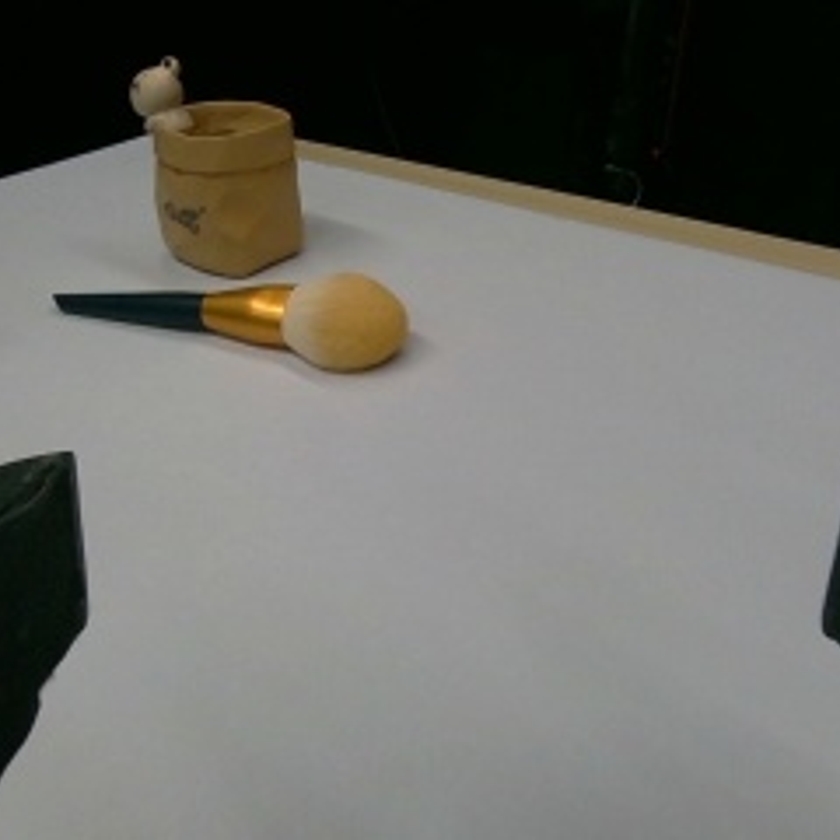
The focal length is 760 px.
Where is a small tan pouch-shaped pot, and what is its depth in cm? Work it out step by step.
Location: (225, 162)
Endpoints: (155, 189), (295, 189)
Size in the image = 295 - 155 = 140 px
Physical size ~ 7.6 cm
Distance from the camera = focal length * physical size / size in the image = 760 * 7.6 / 140 = 41.3 cm
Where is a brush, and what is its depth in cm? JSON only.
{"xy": [334, 320], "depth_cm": 32.0}
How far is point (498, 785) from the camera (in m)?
0.178
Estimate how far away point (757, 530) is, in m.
0.242
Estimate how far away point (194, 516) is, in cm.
26.2
